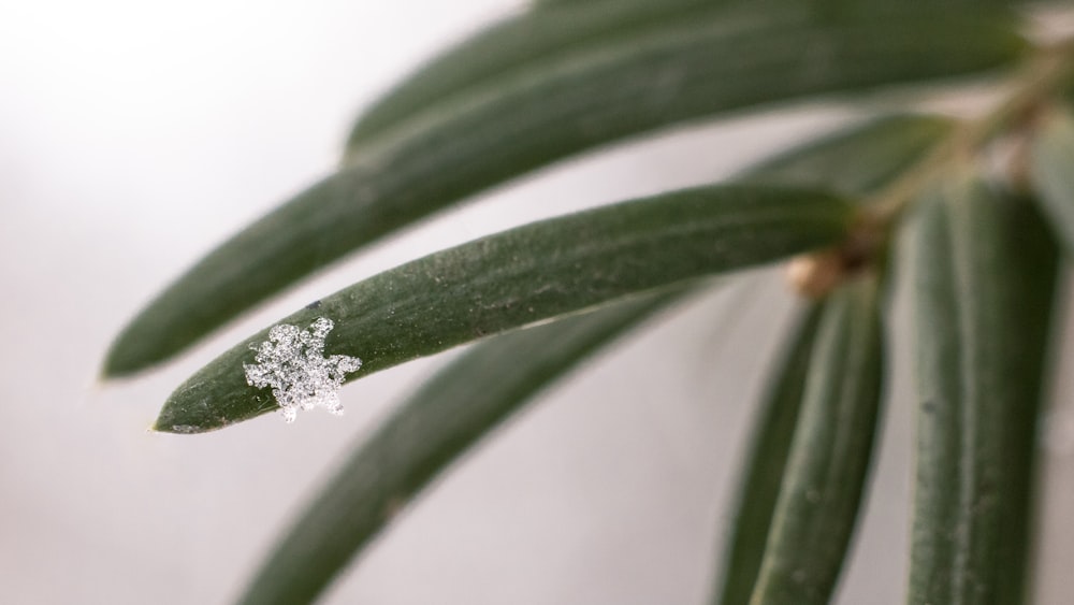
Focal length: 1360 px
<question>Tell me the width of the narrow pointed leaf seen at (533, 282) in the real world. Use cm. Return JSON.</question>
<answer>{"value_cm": 0.3}</answer>
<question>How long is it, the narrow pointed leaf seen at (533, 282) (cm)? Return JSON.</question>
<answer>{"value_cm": 2.0}</answer>
